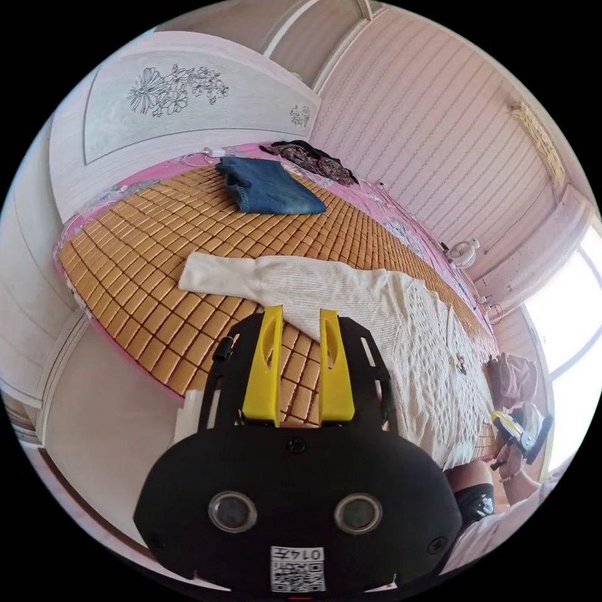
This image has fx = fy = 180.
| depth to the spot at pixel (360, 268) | 44.7 cm. |
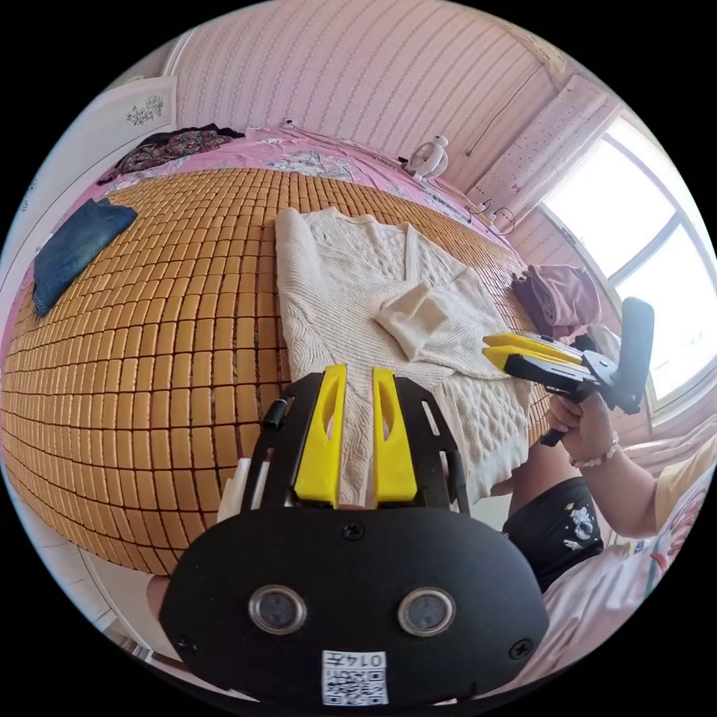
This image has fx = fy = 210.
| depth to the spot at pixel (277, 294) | 26.0 cm. |
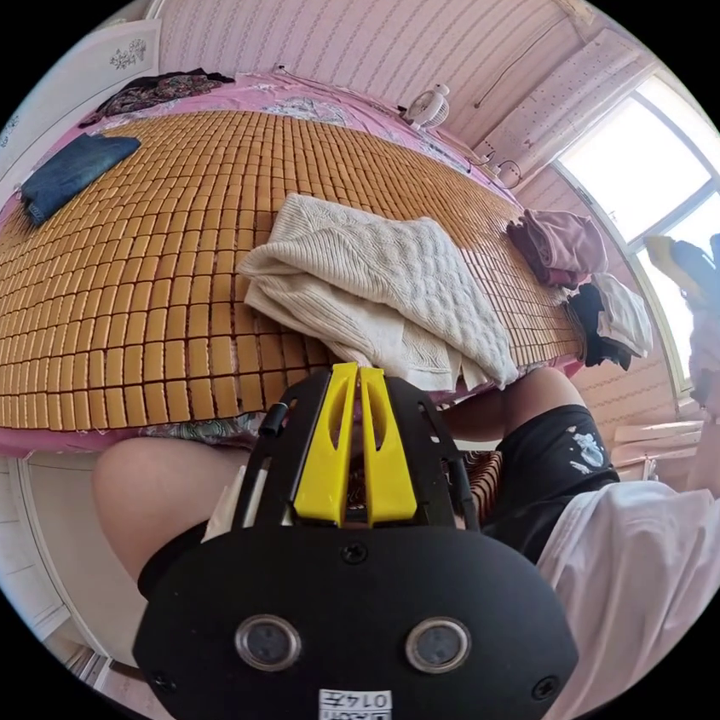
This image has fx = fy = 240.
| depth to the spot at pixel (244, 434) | 24.6 cm. |
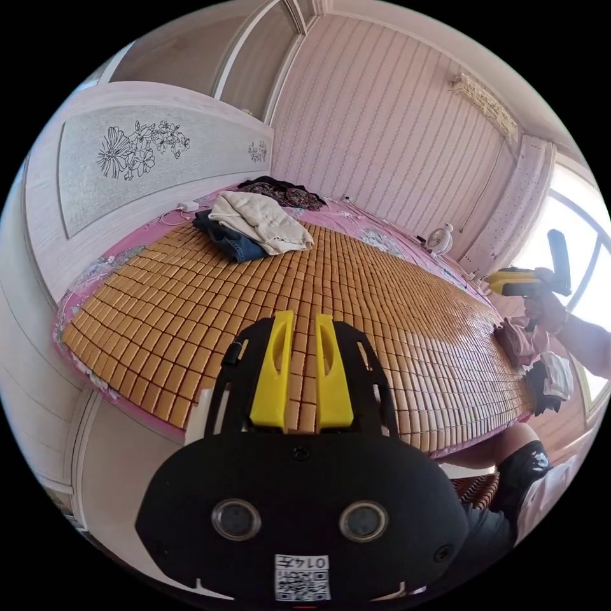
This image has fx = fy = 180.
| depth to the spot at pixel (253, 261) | 44.8 cm. |
